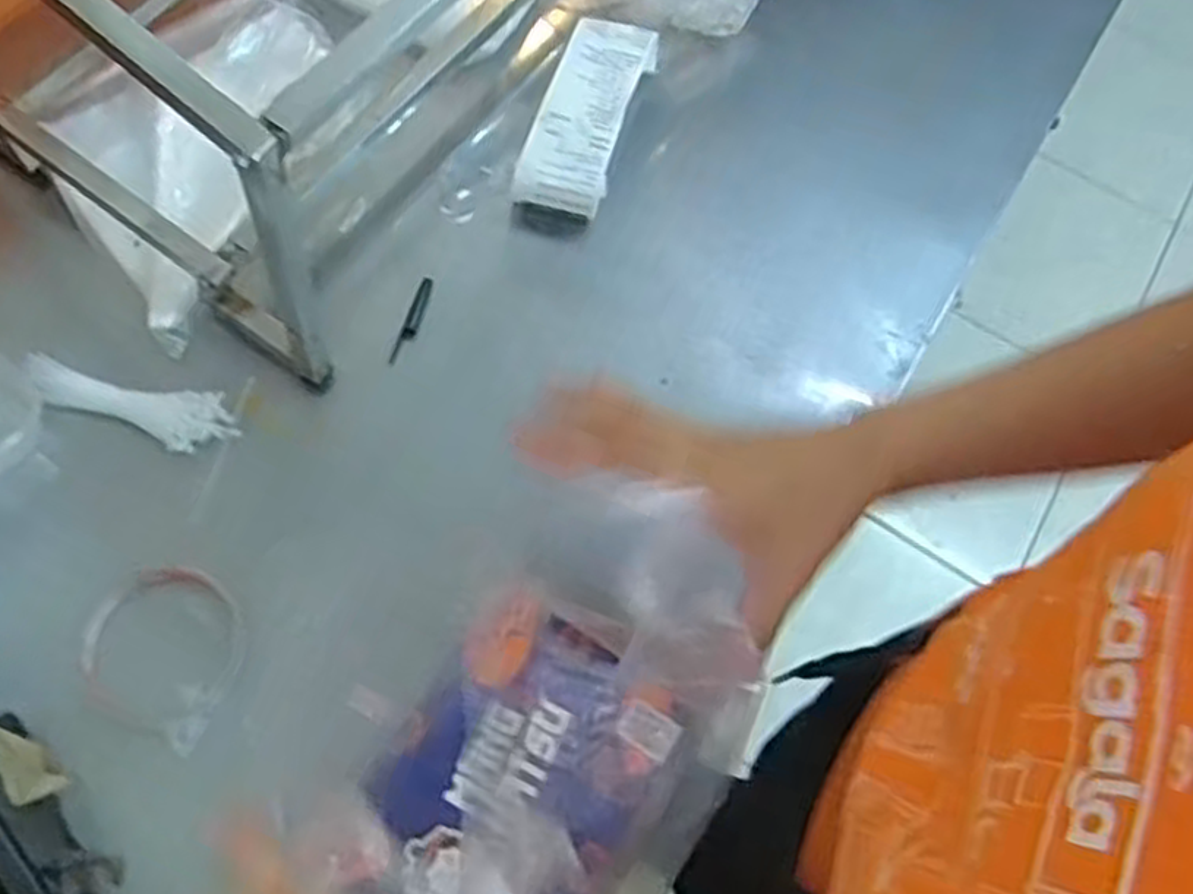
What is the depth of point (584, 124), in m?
0.688
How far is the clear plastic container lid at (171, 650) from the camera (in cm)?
53.8
